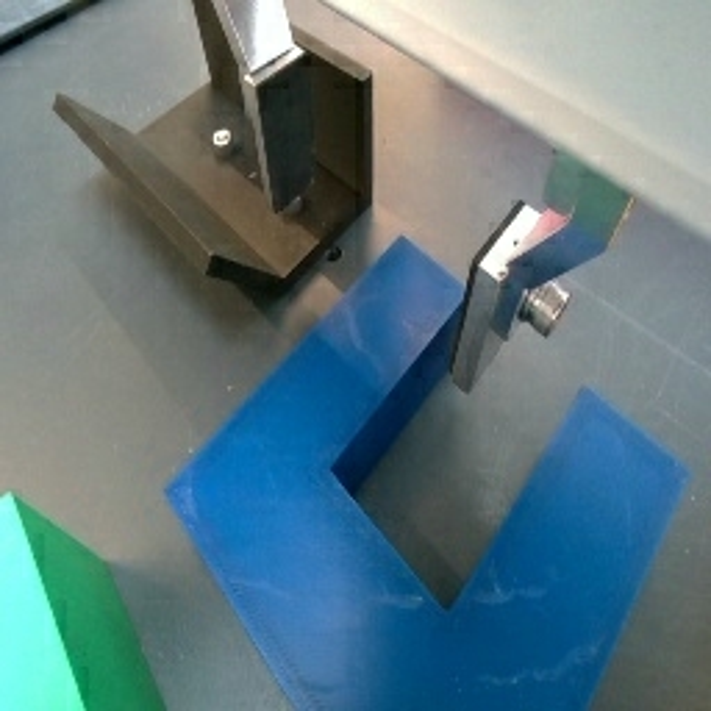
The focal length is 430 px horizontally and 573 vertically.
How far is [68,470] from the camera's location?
15.5 centimetres

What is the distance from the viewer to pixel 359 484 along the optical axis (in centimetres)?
14.5

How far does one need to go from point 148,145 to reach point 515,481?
212mm

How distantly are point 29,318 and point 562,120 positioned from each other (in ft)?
0.694

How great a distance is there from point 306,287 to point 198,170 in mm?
79

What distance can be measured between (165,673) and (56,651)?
0.044m

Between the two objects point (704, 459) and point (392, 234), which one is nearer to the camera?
point (704, 459)

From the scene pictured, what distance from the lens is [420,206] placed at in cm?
20.4

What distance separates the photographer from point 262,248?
188 mm

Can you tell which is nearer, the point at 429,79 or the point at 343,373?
the point at 343,373

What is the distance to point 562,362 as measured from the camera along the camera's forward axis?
0.163 m

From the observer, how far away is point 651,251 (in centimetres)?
18.5

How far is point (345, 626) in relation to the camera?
0.100 meters

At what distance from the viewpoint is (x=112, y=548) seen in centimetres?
14.2

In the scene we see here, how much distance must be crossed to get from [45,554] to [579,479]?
0.441ft

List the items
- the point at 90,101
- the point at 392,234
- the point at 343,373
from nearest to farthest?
1. the point at 343,373
2. the point at 392,234
3. the point at 90,101

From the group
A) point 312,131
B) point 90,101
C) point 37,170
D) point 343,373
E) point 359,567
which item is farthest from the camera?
point 90,101

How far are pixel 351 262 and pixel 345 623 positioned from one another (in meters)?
0.119

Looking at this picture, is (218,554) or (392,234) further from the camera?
(392,234)

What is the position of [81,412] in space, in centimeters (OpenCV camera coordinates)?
(-10.2, 1.7, 16.5)

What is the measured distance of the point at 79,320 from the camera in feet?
0.607

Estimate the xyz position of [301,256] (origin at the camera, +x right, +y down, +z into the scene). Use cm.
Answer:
(-2.0, -3.1, 18.5)

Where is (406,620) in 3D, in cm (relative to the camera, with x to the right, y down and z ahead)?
(1.4, 4.6, 10.0)
